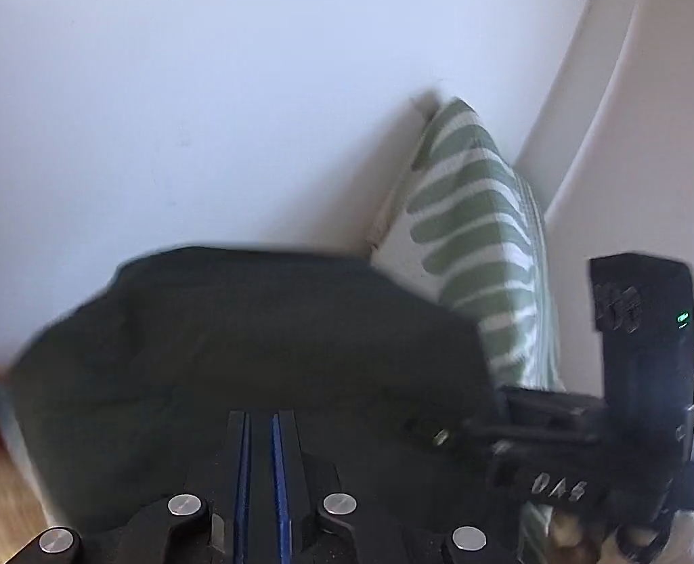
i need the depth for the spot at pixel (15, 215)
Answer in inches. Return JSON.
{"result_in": 8.7}
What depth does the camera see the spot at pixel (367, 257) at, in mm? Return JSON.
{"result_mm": 595}
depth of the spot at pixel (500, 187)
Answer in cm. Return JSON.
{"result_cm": 52.1}
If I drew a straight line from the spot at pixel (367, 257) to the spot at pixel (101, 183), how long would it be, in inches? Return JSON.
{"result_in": 15.5}
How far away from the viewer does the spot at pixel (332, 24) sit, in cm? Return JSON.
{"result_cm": 33.3}
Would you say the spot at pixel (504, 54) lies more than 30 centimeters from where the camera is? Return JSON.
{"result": true}
